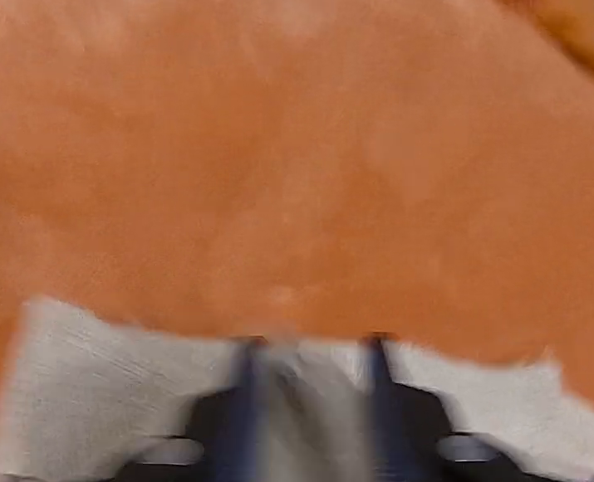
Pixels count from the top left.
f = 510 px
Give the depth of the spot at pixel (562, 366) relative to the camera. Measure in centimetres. 26 cm.
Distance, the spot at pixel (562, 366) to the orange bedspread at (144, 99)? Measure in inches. 10 in.
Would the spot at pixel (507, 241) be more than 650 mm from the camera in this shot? No.
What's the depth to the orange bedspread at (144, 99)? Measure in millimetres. 227 mm.
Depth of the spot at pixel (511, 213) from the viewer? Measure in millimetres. 320 mm.
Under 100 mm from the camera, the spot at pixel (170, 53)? No.
